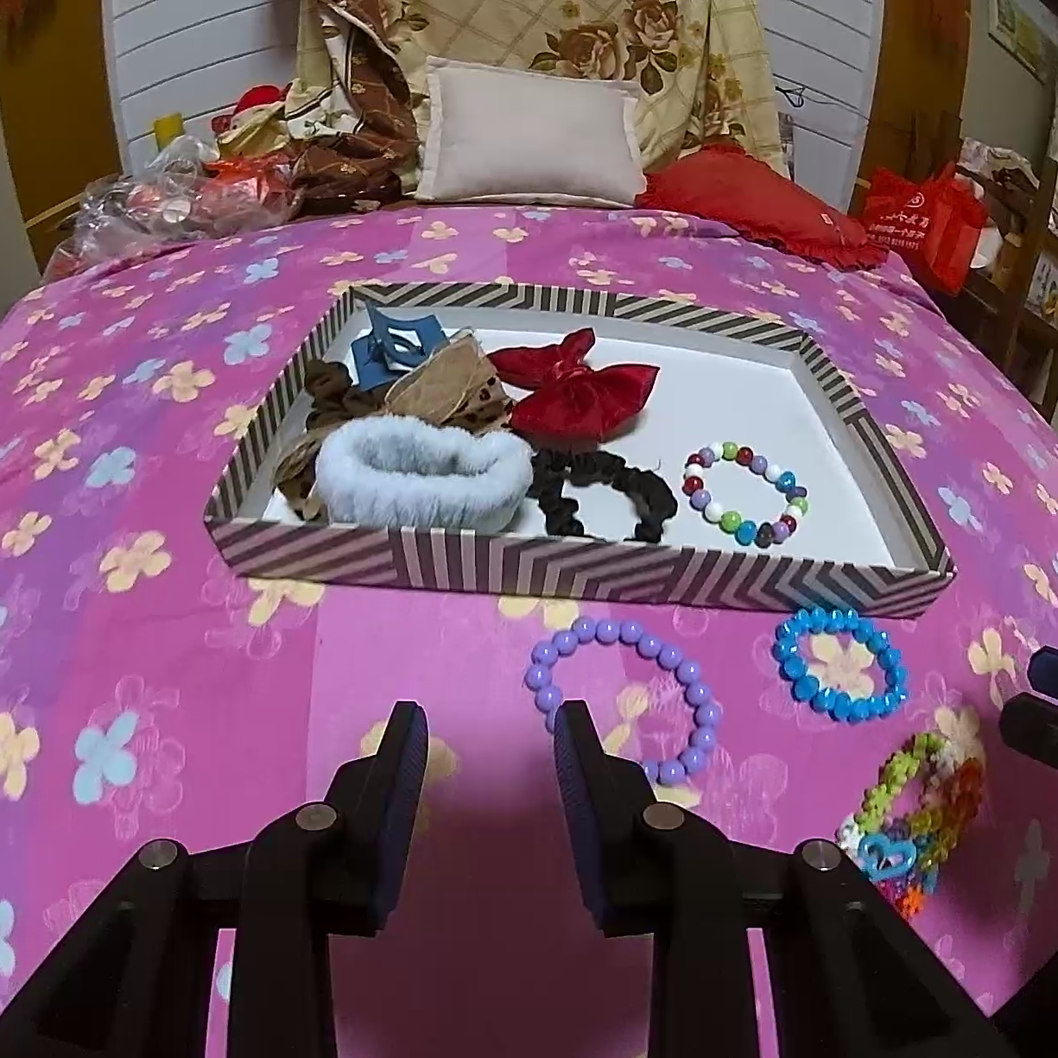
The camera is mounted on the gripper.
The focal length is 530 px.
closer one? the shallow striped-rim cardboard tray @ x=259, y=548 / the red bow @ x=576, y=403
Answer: shallow striped-rim cardboard tray
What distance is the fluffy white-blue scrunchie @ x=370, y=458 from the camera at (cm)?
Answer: 19.1
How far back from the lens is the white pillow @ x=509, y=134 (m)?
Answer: 0.675
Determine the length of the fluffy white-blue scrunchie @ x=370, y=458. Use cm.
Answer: 7.9
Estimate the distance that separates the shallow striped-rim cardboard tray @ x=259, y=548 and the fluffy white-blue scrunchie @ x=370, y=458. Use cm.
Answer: 5.6
